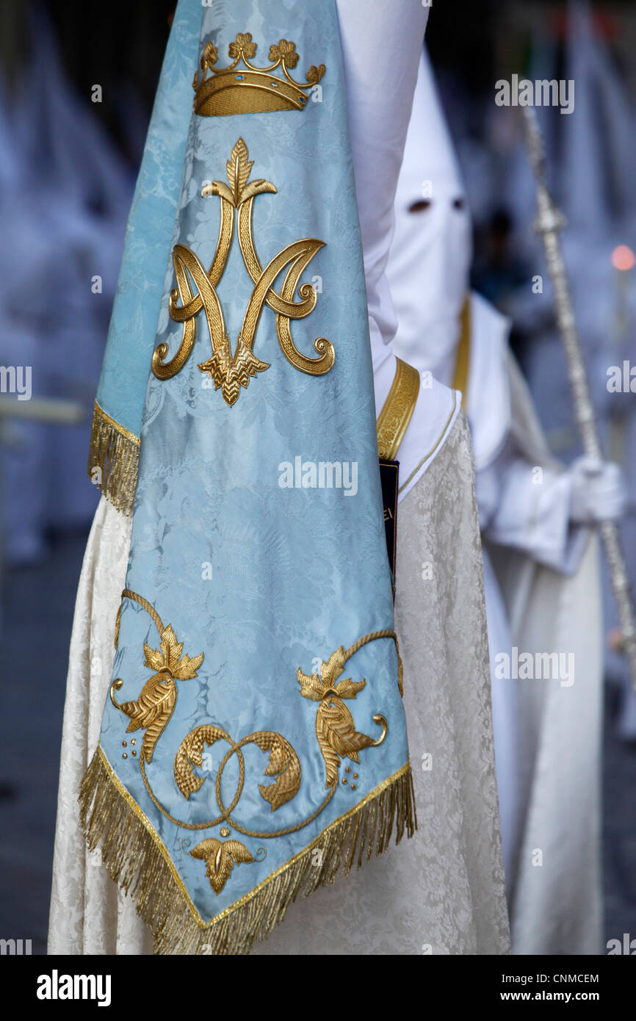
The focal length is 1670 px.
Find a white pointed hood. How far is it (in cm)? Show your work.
Location: (429, 240)
Opposite edges: (424, 53), (442, 381)
Span in the image = √((442 - 424)² + (381 - 53)²) = 328 px
Actual span ≈ 65.3 cm
Distance = focal length × actual span / span in the image = 1670 × 65.3 / 328 = 332.5 cm
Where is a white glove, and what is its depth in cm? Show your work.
Location: (596, 491)
Opposite edges: (594, 457), (598, 521)
Span in the image = √((598 - 594)² + (521 - 457)²) = 64 px
Actual span ≈ 12.8 cm
Distance = focal length × actual span / span in the image = 1670 × 12.8 / 64 = 334.0 cm
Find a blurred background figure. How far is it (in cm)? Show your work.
Location: (517, 554)
Opposite edges: (424, 52), (590, 953)
Span in the image = √((590 - 424)² + (953 - 52)²) = 916 px
Actual span ≈ 184.0 cm
Distance = focal length × actual span / span in the image = 1670 × 184.0 / 916 = 335.5 cm
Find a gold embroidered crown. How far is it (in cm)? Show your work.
Location: (250, 81)
Opposite edges: (192, 86), (324, 73)
Span in the image = √((324 - 192)² + (86 - 73)²) = 133 px
Actual span ≈ 17.0 cm
Distance = focal length × actual span / span in the image = 1670 × 17.0 / 133 = 213.5 cm
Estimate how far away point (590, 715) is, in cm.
335.2
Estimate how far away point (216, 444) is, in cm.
214.2
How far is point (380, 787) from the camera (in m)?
2.100
